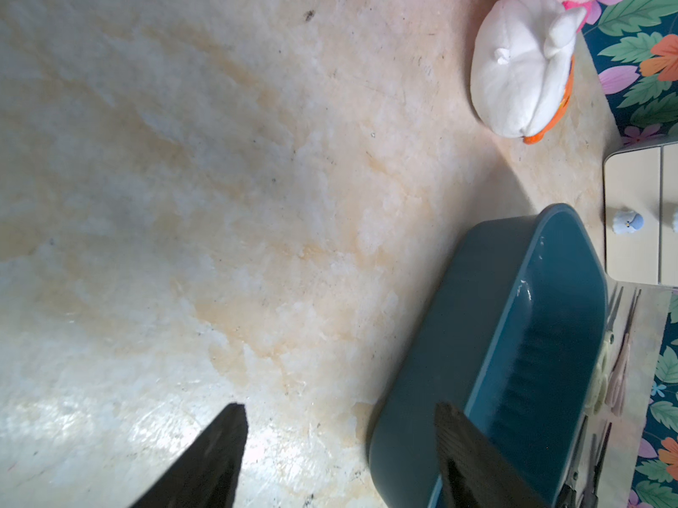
Input: How much distance separates the camera from the spot at pixel <126, 424> (millimetres)?
Output: 131
Input: How far from the camera would you say the spot at pixel <150, 393> is (millimetres)?
Output: 135
Input: Could you tell me how far apart the spot at pixel <129, 64> and the spot at pixel <343, 385> really are (millimetres)?
Output: 195
Input: Work out how far the spot at pixel <378, 418> is from the camera's viewpoint. (Unit: millimetres)
Output: 206
